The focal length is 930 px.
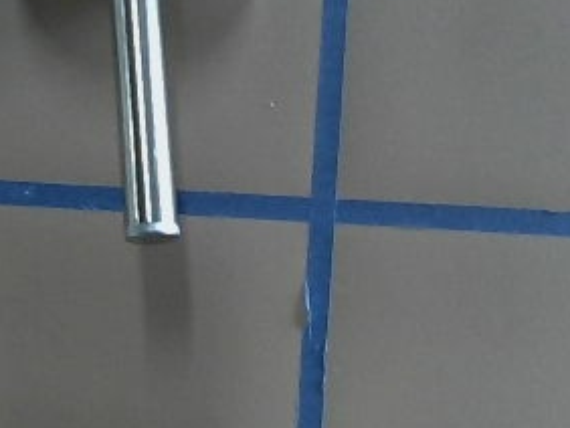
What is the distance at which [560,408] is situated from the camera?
361 mm

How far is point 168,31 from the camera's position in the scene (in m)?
0.379

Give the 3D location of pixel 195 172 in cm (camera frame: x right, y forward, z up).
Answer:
(-3.6, 37.3, 1.7)

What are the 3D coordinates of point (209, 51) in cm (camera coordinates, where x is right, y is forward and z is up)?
(-3.1, 37.8, 6.6)

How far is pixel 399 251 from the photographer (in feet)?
1.208

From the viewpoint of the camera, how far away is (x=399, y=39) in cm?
37.6

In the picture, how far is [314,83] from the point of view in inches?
14.78

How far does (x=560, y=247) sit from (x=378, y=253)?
7.0 cm

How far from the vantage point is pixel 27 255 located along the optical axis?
372mm

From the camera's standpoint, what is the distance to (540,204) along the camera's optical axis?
0.369 metres

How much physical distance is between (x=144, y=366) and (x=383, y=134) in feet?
0.433

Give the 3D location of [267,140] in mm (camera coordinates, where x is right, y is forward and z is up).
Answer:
(-7, 374, 29)

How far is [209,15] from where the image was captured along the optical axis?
0.379 metres

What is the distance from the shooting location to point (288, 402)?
364 millimetres

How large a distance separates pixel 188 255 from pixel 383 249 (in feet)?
0.252

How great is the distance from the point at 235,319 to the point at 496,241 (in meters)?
0.107

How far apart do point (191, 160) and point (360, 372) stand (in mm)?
108

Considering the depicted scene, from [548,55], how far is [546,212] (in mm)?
63
